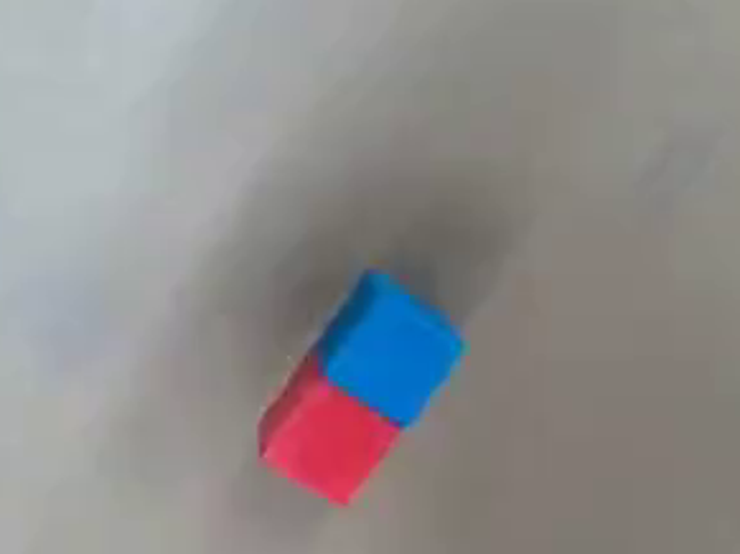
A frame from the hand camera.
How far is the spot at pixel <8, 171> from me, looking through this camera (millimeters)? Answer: approximately 328 mm
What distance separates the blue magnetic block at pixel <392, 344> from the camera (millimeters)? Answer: approximately 324 mm
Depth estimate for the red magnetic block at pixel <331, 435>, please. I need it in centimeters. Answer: approximately 32.7 cm
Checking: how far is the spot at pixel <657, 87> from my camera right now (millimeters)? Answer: approximately 352 mm
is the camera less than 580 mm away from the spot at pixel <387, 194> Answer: yes
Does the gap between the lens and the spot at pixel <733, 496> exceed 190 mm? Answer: yes
